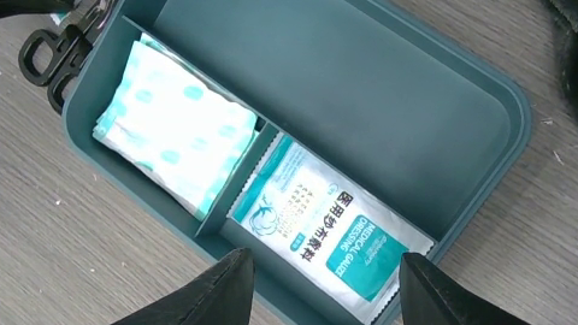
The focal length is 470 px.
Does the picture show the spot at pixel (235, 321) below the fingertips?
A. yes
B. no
A
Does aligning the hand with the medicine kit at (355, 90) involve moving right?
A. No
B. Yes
B
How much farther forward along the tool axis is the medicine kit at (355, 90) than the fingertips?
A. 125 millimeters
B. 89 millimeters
A
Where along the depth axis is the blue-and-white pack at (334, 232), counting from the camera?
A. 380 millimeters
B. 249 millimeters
B
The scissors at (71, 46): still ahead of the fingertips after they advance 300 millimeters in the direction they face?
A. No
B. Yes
A
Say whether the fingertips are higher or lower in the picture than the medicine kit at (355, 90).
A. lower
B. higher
A
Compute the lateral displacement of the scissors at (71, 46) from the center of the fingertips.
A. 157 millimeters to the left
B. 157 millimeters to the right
A
